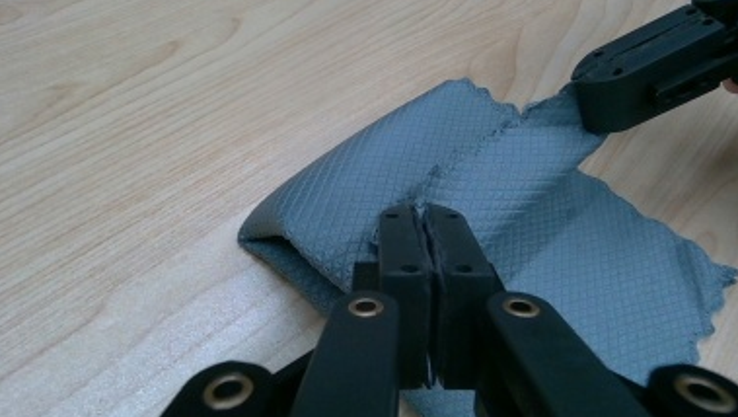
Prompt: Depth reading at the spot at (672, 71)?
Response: Approx. 12.5 centimeters

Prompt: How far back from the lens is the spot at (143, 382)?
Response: Approx. 11.4 centimeters

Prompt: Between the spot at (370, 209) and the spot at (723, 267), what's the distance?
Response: Approx. 14.2 centimeters

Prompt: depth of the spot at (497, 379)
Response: Approx. 6.7 centimeters

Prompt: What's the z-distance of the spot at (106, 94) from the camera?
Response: Approx. 17.3 centimeters

